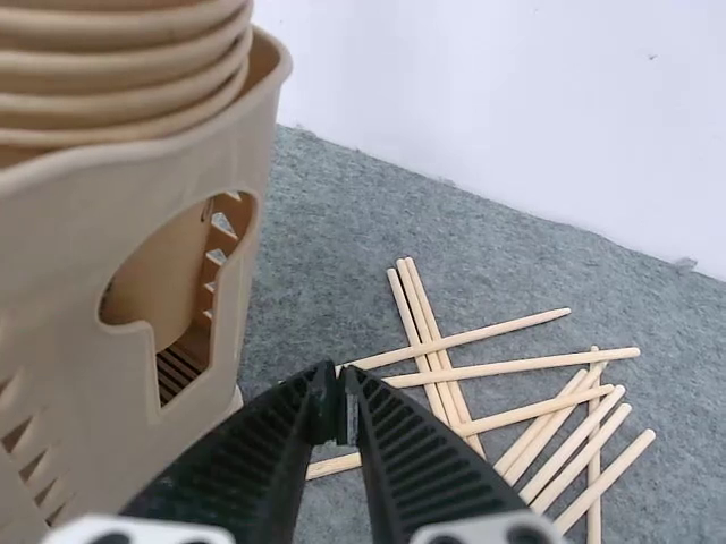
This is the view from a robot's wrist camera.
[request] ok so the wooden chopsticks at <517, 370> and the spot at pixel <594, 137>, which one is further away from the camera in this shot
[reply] the spot at pixel <594, 137>
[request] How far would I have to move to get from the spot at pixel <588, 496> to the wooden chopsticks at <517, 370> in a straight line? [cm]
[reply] about 7.3 cm
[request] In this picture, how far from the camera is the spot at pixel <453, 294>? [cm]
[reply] about 33.2 cm
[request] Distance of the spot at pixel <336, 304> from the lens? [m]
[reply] about 0.303 m
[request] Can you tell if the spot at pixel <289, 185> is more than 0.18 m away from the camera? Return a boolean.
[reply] true
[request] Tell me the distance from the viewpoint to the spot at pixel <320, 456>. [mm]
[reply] about 235 mm
